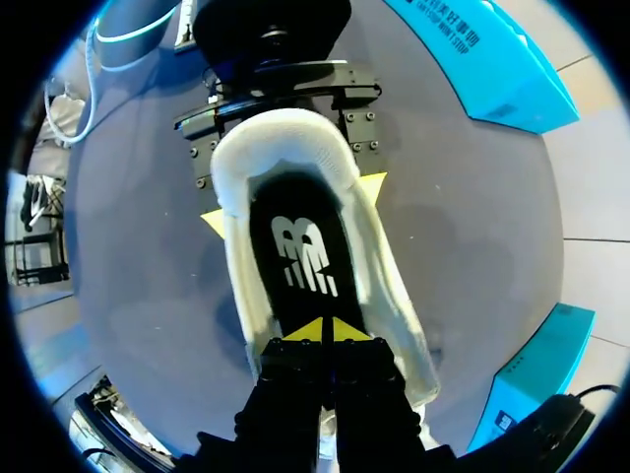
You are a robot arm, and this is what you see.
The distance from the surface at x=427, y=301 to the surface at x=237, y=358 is 0.195 meters.
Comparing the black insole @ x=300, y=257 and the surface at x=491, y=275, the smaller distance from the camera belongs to the black insole @ x=300, y=257.
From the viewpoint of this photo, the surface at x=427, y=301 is 0.186 meters away.
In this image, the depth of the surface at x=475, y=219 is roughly 0.193 meters.
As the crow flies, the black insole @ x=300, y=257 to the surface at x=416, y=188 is 0.130 meters.
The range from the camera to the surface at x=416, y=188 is 0.181 meters.
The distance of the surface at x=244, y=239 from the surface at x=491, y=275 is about 0.271 meters.
